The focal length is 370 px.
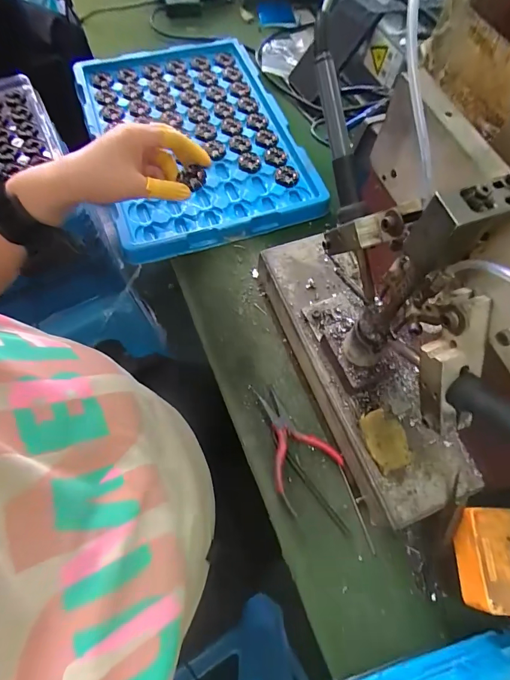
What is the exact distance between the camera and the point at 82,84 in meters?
0.563

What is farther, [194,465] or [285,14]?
[285,14]

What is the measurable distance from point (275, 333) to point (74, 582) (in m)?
0.288

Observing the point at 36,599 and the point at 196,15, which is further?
the point at 196,15

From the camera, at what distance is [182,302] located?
140.5cm

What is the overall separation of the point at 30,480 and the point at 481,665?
33.9 centimetres

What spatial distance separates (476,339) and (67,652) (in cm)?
28.7

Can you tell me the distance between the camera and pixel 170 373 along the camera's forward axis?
0.593 m

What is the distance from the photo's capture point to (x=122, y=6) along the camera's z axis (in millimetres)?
719

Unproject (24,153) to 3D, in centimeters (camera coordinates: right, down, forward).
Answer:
(-36.1, -29.2, 58.7)

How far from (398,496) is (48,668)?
10.27 inches

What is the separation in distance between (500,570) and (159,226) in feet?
1.585

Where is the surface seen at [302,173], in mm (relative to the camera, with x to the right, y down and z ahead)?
(66, -230, 517)

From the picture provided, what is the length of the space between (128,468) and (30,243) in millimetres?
246

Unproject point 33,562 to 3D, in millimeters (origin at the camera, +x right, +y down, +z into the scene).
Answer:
(-126, 126, 212)

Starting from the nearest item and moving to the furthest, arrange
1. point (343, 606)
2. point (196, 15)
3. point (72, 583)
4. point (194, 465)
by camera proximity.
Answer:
point (72, 583) < point (343, 606) < point (194, 465) < point (196, 15)

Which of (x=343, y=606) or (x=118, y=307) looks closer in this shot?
(x=343, y=606)

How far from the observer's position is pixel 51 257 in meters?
0.392

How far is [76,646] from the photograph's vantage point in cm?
20.9

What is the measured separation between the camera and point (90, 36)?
0.827m

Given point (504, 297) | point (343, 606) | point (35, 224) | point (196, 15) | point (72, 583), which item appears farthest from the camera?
point (196, 15)

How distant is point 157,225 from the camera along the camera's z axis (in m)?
0.479

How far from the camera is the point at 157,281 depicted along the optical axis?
1.318m
